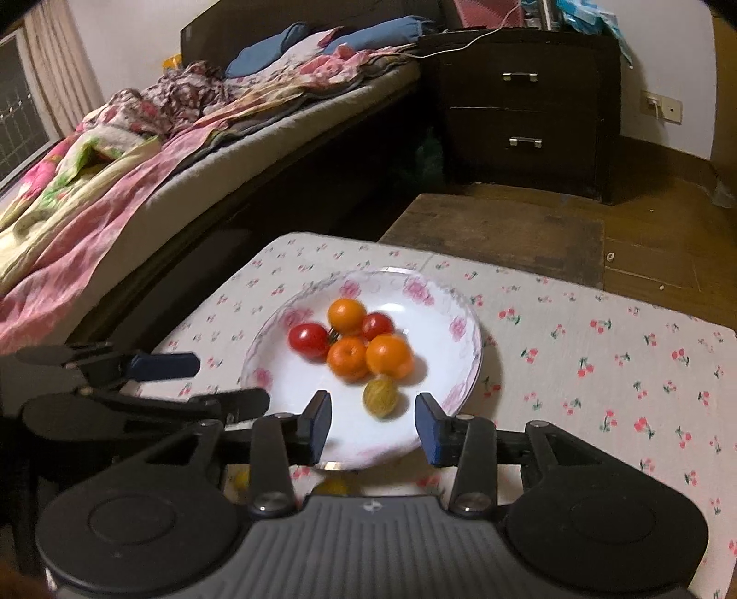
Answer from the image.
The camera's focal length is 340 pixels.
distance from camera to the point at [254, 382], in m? Roughly 0.260 m.
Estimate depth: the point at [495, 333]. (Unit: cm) Approximately 27.1 cm.
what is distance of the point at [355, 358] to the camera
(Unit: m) 0.256 m from the camera.
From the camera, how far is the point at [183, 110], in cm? It's about 84.5 cm away.
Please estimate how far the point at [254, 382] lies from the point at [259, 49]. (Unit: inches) Just about 57.0 in.
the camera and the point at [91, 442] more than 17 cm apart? No
